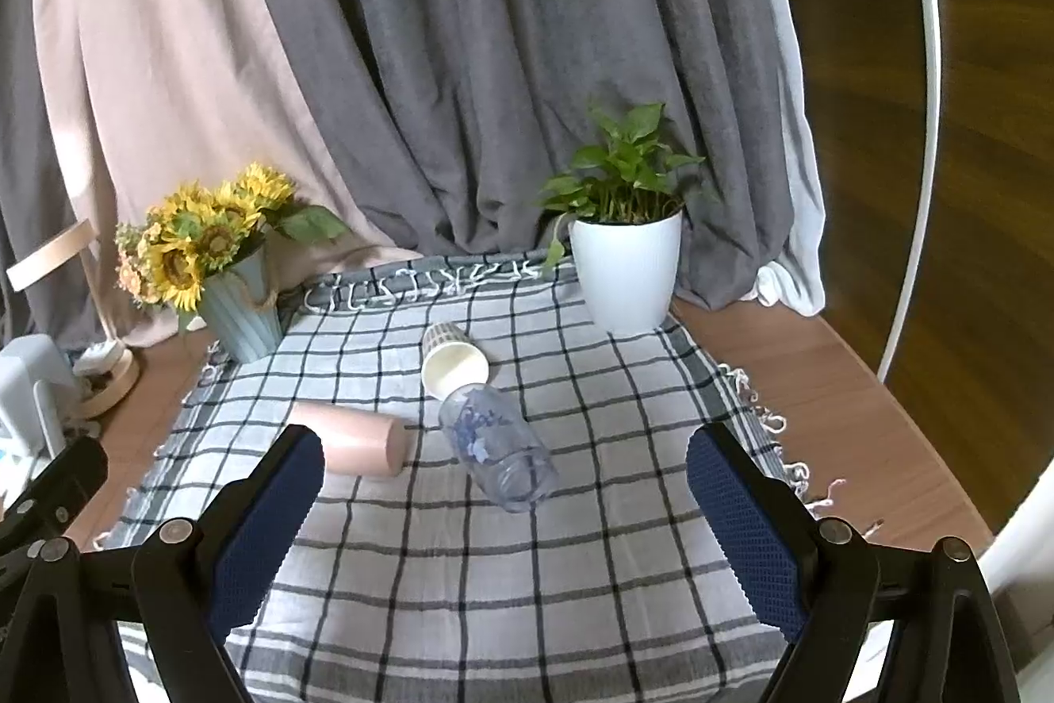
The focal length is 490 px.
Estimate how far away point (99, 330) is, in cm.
75.6
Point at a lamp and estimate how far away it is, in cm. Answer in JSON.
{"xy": [107, 363], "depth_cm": 63.9}
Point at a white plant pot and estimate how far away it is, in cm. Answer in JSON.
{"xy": [626, 266], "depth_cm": 54.6}
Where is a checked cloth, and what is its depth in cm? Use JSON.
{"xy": [419, 613], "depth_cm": 31.6}
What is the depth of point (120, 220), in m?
0.721
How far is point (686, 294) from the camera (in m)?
0.660
